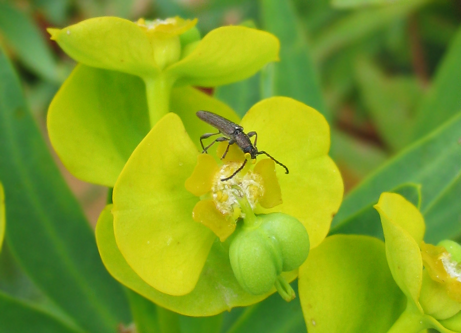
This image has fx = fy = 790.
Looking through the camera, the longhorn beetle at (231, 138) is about 0.082 m away.
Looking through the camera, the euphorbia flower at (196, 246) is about 0.073 m away.
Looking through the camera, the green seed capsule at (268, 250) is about 0.068 m away.
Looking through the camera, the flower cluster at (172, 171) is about 0.073 m away.
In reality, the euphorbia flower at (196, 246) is 0.024 m wide.
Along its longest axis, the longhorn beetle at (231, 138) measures 0.012 m.
